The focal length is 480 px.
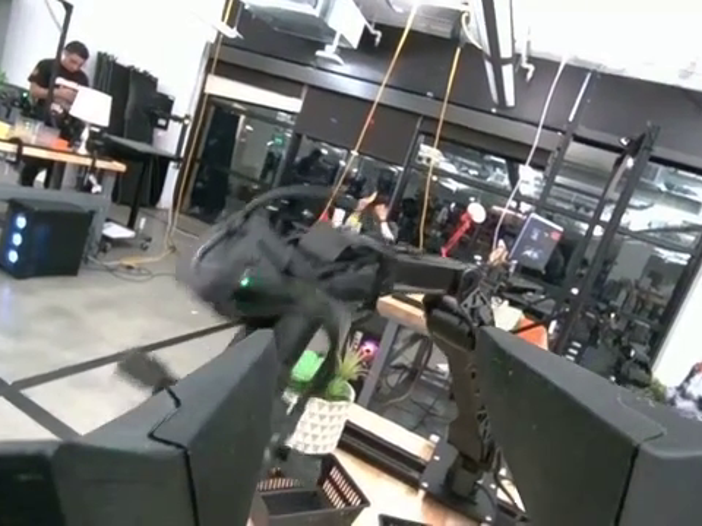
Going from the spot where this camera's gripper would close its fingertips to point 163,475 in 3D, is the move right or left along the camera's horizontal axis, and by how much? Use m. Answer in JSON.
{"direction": "left", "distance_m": 0.027}

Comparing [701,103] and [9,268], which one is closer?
[9,268]

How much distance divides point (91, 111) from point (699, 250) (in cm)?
499.8

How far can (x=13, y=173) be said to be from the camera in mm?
3391

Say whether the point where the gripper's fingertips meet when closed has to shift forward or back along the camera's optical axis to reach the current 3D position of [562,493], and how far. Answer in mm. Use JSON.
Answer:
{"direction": "back", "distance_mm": 36}

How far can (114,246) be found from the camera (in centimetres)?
427.4

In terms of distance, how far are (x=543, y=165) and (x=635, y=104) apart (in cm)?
91.3

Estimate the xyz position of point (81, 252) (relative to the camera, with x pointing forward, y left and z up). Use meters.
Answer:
(3.454, 2.023, 0.082)

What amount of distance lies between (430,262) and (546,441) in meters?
0.445

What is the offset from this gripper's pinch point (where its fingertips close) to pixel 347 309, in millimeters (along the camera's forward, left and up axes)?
(314, 9, -21)

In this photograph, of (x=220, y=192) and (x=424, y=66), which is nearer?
(x=424, y=66)

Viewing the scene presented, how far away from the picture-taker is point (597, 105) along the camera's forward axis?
4416 mm

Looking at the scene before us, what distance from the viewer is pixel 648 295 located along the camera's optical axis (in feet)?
13.841

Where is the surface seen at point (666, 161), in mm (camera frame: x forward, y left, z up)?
(4277, -2783, 898)

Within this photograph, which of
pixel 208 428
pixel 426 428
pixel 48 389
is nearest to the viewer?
pixel 208 428

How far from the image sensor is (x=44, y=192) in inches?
131.21

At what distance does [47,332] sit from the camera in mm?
2582

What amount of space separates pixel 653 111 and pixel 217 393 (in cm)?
519.0

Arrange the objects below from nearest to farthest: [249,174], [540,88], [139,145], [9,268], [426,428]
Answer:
[426,428] → [9,268] → [139,145] → [540,88] → [249,174]

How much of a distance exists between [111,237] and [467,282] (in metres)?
4.288

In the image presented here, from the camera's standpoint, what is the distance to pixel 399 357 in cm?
320.9

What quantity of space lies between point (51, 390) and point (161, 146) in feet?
9.455

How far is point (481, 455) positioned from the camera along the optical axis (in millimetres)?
757

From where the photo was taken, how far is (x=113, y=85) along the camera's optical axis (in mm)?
3972

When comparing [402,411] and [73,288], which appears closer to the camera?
[402,411]

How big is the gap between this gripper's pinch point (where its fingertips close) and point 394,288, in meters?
0.370

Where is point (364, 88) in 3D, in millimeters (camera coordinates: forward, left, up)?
(4803, -135, 1762)
